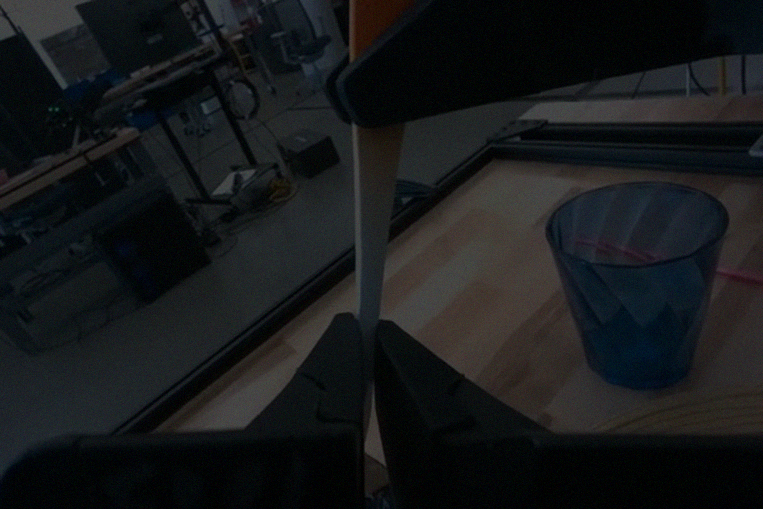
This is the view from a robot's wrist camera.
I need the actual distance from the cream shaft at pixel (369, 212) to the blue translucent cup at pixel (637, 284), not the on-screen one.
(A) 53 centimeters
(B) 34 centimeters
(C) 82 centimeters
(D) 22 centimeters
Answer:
(D) 22 centimeters
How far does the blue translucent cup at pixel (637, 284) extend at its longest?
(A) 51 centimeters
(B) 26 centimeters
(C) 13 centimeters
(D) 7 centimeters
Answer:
(C) 13 centimeters
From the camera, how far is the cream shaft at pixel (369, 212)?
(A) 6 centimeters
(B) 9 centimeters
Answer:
(B) 9 centimeters
